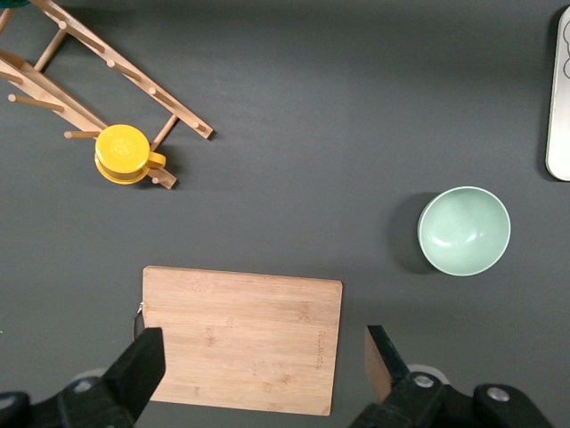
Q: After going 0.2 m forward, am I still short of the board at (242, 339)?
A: Yep
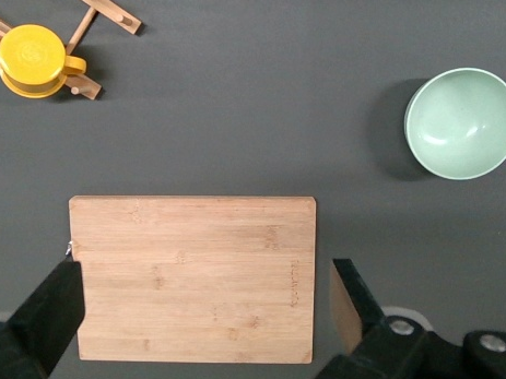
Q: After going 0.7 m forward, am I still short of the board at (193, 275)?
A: Nope
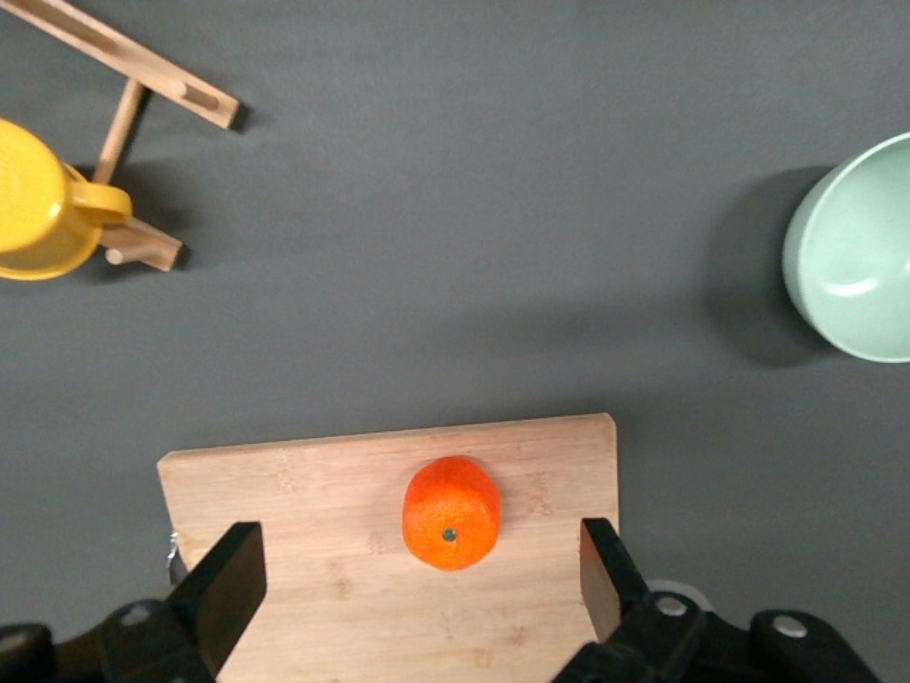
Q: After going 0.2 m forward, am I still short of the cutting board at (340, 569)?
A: Yep
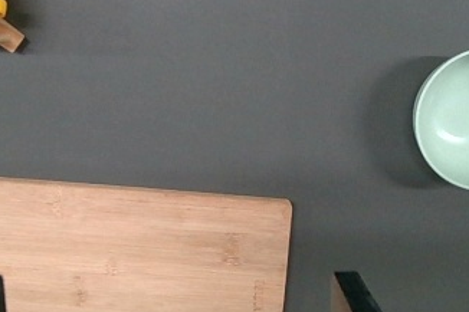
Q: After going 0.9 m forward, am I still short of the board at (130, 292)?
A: Nope
